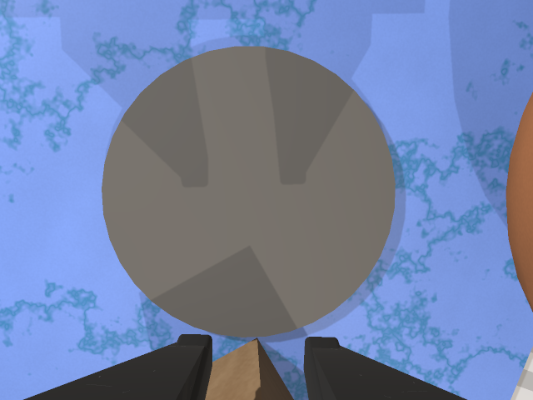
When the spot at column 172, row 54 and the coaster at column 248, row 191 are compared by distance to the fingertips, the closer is the coaster at column 248, row 191.
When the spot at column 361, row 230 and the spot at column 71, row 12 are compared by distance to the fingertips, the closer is the spot at column 361, row 230.
